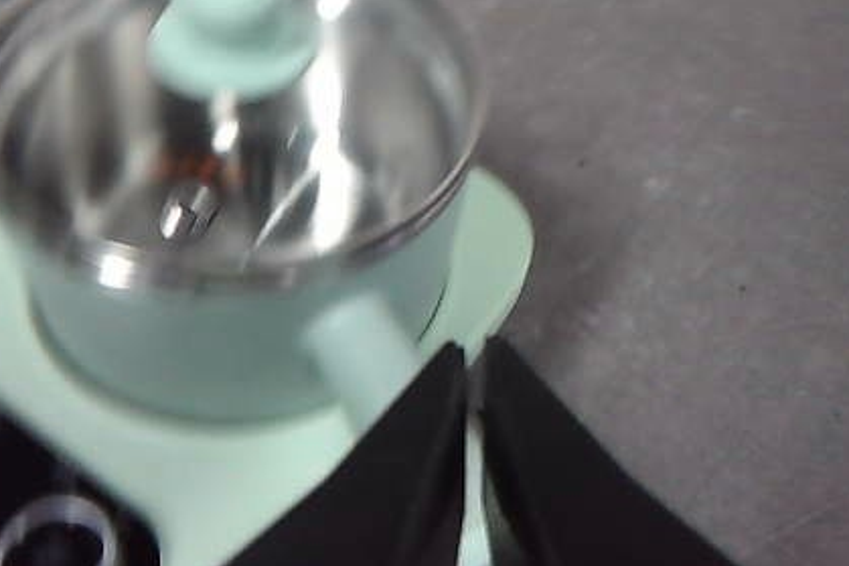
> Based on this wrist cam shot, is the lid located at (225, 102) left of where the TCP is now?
yes
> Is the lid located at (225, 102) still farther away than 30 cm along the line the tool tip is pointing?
no
